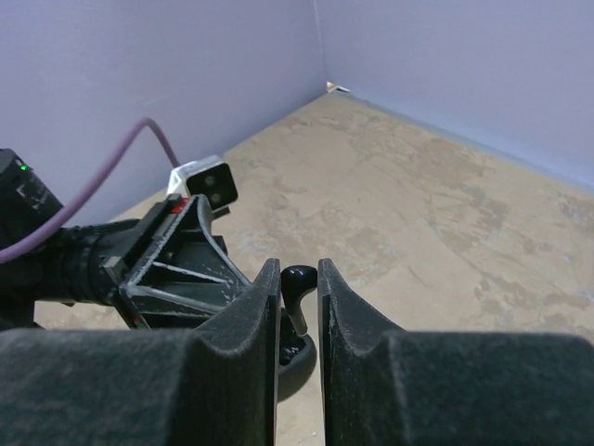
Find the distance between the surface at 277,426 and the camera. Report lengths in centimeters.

33.1 centimeters

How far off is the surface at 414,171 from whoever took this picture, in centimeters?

53.1 centimeters

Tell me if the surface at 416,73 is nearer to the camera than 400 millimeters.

no

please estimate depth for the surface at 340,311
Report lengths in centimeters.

9.0 centimeters

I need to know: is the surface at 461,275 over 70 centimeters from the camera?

no

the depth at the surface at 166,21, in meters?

0.552 meters

